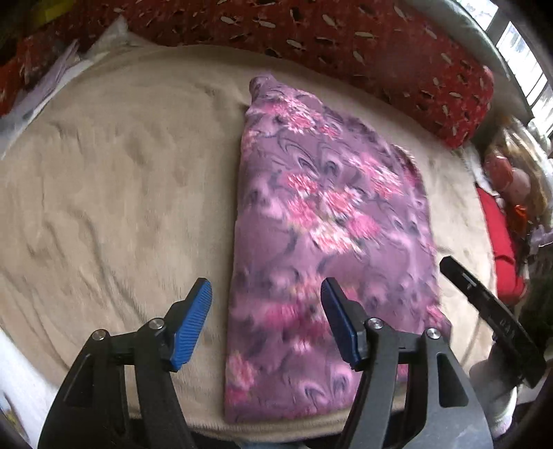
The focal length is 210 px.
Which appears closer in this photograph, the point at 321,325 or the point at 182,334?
the point at 182,334

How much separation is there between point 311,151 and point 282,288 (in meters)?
0.121

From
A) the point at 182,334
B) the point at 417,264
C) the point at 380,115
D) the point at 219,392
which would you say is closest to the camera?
the point at 182,334

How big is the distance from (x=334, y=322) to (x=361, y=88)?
1.725 ft

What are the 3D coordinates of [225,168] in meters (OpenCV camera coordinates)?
(-0.039, -0.055, 0.191)

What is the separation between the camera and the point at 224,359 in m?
0.136

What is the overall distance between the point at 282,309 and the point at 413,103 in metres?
0.577

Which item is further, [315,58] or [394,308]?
[315,58]

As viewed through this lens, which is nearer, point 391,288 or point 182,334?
point 182,334

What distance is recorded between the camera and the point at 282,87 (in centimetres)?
20.6

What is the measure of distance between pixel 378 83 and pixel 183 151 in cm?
47.5

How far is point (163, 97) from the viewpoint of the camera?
22.0cm

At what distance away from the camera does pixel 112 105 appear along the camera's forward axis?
20.1cm

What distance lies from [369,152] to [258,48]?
1.234 ft

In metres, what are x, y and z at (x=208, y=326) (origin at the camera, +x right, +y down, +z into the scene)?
(-0.044, 0.075, 0.142)

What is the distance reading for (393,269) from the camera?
6.15 inches

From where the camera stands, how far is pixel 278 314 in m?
0.130

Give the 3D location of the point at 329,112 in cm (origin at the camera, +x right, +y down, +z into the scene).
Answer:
(7.1, -13.3, 21.3)

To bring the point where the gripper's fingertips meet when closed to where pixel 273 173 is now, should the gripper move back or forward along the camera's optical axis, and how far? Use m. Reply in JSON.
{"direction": "forward", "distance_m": 0.030}

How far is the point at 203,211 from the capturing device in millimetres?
172

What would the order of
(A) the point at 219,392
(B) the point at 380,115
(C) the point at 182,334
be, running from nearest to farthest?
(C) the point at 182,334
(A) the point at 219,392
(B) the point at 380,115

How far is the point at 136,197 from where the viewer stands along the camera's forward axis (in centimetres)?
16.5

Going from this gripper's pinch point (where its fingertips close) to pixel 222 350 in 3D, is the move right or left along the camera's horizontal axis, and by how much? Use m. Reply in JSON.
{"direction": "left", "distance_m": 0.034}

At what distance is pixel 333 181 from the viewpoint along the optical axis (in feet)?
0.574

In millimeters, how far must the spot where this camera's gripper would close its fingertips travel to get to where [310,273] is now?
33

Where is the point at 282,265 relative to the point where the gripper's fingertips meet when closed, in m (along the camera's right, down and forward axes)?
(0.010, -0.009, 0.010)

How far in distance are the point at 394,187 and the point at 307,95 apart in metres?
0.142
